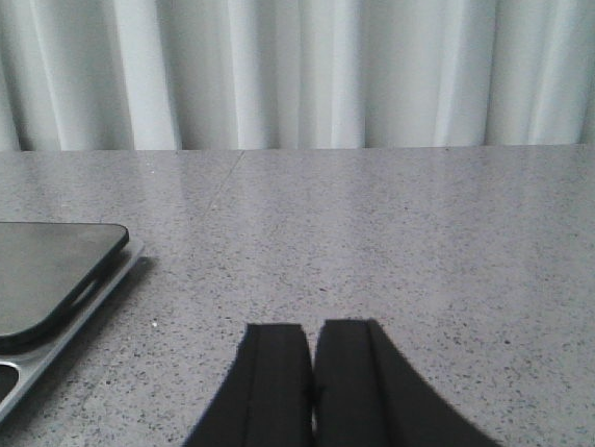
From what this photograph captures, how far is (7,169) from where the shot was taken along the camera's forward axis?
670 mm

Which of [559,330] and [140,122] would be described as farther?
[140,122]

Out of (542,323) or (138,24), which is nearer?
(542,323)

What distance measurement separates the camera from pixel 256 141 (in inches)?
28.17

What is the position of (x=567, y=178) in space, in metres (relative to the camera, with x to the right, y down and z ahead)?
(0.291, -0.048, 0.555)

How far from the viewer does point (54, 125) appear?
0.743 m

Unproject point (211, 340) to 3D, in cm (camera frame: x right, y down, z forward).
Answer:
(-5.5, 7.4, 32.8)

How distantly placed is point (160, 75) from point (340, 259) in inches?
16.28

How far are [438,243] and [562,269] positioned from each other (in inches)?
3.69

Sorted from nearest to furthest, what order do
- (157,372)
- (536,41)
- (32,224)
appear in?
(157,372) → (32,224) → (536,41)

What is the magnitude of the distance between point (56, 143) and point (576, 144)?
2.356ft

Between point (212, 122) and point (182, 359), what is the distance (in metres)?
0.491

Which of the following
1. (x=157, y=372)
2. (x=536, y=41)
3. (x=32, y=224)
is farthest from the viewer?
(x=536, y=41)

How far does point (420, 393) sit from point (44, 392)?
0.908 feet

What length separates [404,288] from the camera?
0.371 meters

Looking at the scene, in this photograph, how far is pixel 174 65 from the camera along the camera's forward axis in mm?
706

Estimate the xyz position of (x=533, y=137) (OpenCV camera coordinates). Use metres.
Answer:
(0.311, -0.114, 0.678)

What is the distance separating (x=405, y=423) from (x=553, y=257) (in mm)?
379

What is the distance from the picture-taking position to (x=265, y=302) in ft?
1.191

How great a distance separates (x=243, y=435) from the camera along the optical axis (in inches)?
2.84

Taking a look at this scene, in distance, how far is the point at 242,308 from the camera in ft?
1.173

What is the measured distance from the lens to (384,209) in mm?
501

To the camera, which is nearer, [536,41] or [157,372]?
[157,372]
